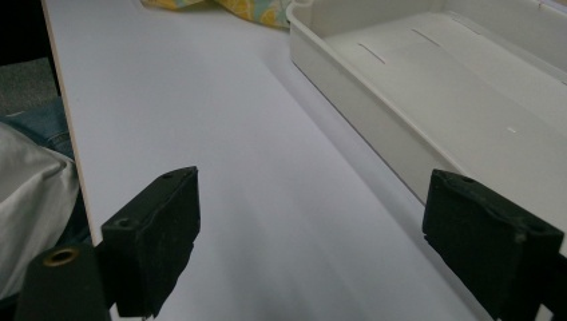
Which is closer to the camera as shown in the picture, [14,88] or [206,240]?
[206,240]

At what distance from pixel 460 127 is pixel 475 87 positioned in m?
0.052

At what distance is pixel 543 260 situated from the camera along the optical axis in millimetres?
62

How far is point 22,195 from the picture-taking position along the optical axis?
0.767ft

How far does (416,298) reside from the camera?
0.130m

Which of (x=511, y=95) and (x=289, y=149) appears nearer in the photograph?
(x=289, y=149)

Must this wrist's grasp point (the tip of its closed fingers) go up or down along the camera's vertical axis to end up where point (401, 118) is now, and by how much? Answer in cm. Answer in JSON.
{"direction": "up", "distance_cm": 3.0}

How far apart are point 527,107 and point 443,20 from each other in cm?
12.7

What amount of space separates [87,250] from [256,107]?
153mm

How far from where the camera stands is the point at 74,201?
26.2 cm

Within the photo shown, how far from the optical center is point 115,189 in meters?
0.159

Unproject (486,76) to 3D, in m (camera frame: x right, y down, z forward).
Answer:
(0.166, -0.069, 0.234)

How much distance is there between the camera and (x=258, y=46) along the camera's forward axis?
250 millimetres

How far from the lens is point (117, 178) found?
16.4 centimetres

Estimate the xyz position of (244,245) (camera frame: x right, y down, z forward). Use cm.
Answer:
(-1.9, 4.1, 14.2)

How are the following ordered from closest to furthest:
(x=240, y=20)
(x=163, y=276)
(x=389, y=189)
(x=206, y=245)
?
1. (x=163, y=276)
2. (x=206, y=245)
3. (x=389, y=189)
4. (x=240, y=20)

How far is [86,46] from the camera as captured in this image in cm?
24.2

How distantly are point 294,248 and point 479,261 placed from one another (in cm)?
8.3

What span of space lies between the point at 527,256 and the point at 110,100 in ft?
0.761

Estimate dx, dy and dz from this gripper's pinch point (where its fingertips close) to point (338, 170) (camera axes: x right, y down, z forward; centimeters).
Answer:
(2.4, -0.3, 5.9)

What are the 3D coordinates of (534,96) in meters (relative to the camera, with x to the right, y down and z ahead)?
(0.193, -0.049, 0.220)

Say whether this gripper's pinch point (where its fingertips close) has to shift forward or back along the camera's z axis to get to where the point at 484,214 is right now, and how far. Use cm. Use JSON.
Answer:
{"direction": "back", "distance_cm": 4.1}

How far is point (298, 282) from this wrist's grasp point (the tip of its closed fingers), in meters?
0.052

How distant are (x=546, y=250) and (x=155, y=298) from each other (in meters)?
0.088

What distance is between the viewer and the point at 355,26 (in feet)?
0.862

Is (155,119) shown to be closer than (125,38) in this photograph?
Yes

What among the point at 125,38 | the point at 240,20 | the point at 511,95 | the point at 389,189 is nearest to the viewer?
the point at 389,189
